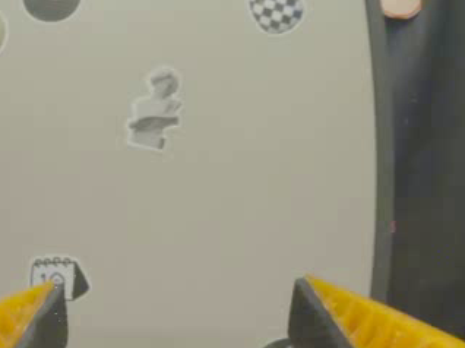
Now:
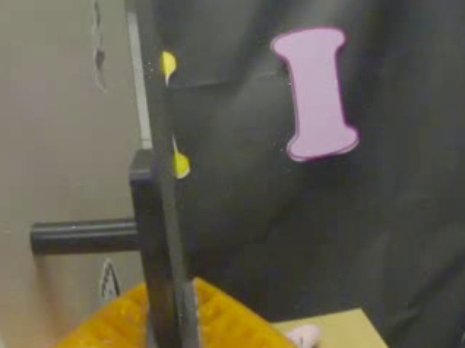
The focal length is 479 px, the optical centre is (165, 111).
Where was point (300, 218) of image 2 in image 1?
hidden
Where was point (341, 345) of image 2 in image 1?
out of view
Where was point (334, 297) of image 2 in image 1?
out of view
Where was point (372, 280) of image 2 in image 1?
out of view
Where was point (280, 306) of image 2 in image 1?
out of view
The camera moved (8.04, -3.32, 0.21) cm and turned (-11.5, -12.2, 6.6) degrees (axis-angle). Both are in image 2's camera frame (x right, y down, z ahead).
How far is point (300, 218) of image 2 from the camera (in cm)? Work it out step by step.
Same point in image 1: hidden, so can't triangulate
Depth by eye ≈ 100.4 cm
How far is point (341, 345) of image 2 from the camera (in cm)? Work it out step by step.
Same point in image 1: out of view, so can't triangulate
Depth by eye ≈ 72.1 cm
